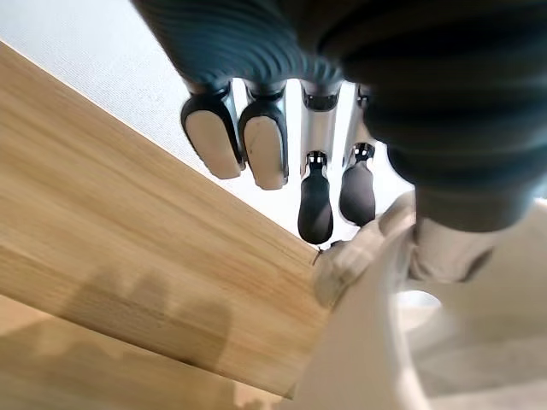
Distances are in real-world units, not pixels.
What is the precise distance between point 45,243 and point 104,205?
0.02 metres

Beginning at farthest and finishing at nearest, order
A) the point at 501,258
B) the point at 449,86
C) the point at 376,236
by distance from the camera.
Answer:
1. the point at 501,258
2. the point at 376,236
3. the point at 449,86

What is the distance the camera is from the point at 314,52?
5.4 centimetres

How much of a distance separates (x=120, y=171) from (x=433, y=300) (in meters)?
0.14

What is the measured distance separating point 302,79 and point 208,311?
0.340 feet

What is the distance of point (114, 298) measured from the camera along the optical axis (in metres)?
0.10

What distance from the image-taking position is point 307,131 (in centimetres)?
11.1

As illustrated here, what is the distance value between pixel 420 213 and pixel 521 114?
1.10 inches

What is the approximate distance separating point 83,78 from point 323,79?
0.10m

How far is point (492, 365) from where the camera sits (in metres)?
0.11

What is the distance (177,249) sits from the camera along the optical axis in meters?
0.11

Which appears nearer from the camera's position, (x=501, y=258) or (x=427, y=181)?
(x=427, y=181)

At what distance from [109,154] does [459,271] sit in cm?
11.7

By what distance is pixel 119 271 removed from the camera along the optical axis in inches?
4.08

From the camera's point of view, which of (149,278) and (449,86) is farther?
(149,278)

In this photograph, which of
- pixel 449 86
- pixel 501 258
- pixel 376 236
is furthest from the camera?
pixel 501 258

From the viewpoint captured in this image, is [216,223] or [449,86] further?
[216,223]

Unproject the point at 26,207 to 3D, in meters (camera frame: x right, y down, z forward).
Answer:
(-0.088, -0.002, 0.089)

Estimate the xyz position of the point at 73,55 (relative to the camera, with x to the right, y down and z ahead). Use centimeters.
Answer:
(-8.2, -6.3, 10.2)

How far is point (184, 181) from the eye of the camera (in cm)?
10.3

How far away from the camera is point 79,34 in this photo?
0.10 meters

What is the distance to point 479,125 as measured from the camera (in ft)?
0.15

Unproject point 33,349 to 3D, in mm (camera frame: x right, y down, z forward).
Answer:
(-85, 47, 88)
